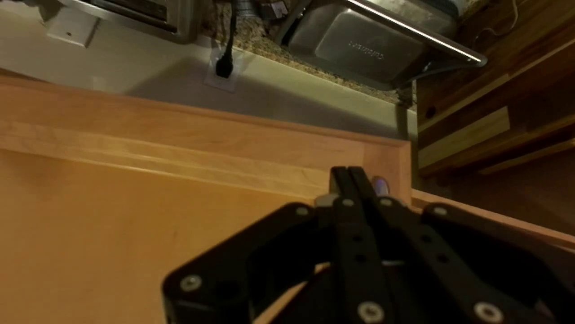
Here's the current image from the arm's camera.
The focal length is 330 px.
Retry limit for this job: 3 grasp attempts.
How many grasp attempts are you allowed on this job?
3 grasp attempts
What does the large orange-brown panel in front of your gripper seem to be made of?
It seems to be made of wood.
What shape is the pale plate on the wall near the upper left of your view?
Rectangular
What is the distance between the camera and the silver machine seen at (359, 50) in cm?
66.1
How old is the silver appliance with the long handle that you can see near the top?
I can't tell the appliance's age from this photo.
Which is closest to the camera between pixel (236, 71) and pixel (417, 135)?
pixel (236, 71)
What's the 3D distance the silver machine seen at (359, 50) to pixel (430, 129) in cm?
25.7
